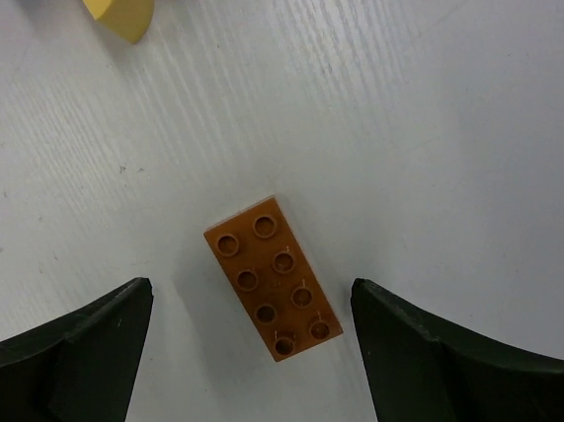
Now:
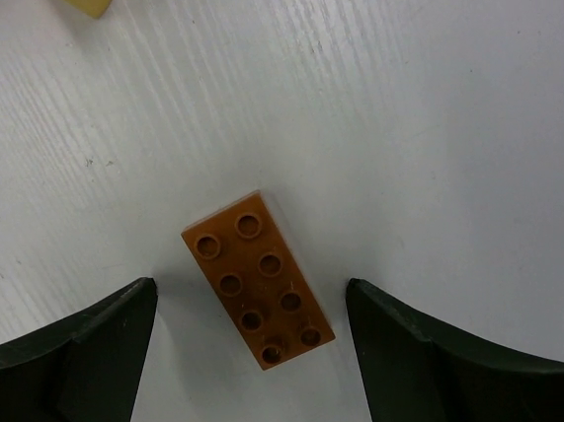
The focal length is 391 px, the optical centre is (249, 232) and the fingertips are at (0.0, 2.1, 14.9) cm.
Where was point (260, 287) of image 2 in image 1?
[274, 283]
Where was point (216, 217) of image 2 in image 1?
[236, 218]
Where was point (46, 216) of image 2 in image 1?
[83, 217]
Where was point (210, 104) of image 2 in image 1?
[232, 117]
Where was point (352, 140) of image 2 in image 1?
[359, 150]
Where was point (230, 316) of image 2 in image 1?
[246, 309]
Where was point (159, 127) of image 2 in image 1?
[185, 138]
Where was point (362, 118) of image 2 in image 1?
[367, 131]
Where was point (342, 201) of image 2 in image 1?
[350, 205]
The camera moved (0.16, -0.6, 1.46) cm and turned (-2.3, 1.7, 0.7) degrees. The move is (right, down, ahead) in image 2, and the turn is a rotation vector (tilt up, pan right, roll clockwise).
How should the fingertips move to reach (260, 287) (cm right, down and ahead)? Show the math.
In image 1: (274, 283)
Lens distortion: small
Corrected for the turn = (274, 283) rotated by (2.3, -1.7, -0.7) degrees = (263, 267)
Shift in y = 267 - 287 = -20 px
Pixels from centre = 267 - 232 = 35 px
Depth = (focal length * move down - pixels from centre * move ahead) / shift = (391 * (-0.6) - 35 * 1.46) / (-20) = (-234.6 - 51.1) / (-20) = -285.7 / (-20) = 14.3 cm
Right of the camera = (x - centre x) * depth / focal length = (260 - 249) * 14.3 / 391 = 0.4 cm
Down from the camera = (y - centre y) * depth / focal length = (287 - 232) * 14.3 / 391 = 2.0 cm
Offset = (right, down, depth) - fingertips = (0.4, 2.0, 14.3) - (0.0, 2.1, 14.9) = (0.4, -0.1, -0.6) cm
If I closed now, would that point be between the fingertips? yes
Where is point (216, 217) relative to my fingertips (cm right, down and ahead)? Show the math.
In image 1: (236, 218)
Lens distortion: small
Corrected for the turn = (236, 218) rotated by (2.3, -1.7, -0.7) degrees = (224, 202)
Shift in y = 202 - 217 = -15 px
Pixels from centre = 202 - 232 = -30 px
Depth = (focal length * move down - pixels from centre * move ahead) / shift = (391 * (-0.6) - (-30) * 1.46) / (-15) = (-234.6 - (-43.8)) / (-15) = -190.8 / (-15) = 12.7 cm
Right of the camera = (x - centre x) * depth / focal length = (216 - 249) * 12.7 / 391 = -1.1 cm
Down from the camera = (y - centre y) * depth / focal length = (217 - 232) * 12.7 / 391 = -0.5 cm
Offset = (right, down, depth) - fingertips = (-1.1, -0.5, 12.7) - (0.0, 2.1, 14.9) = (-1.1, -2.6, -2.2) cm
If I closed now, would that point be between the fingertips? no
